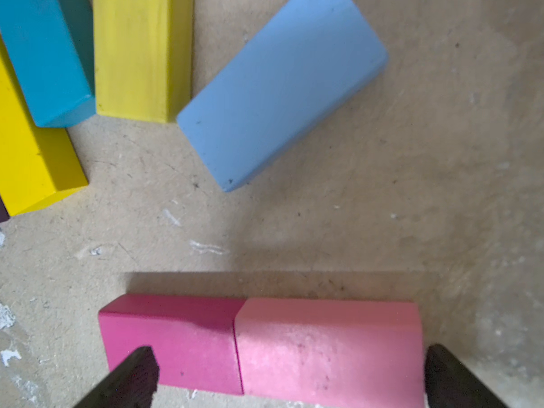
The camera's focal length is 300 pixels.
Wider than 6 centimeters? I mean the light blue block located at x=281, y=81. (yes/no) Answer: no
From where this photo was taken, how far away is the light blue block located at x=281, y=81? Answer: ~8.8 centimeters
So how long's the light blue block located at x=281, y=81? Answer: ~6.1 centimeters
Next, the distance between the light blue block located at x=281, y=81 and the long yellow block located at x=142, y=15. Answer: ~5.0 centimeters
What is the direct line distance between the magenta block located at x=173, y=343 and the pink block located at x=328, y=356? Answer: ~5.7 centimeters
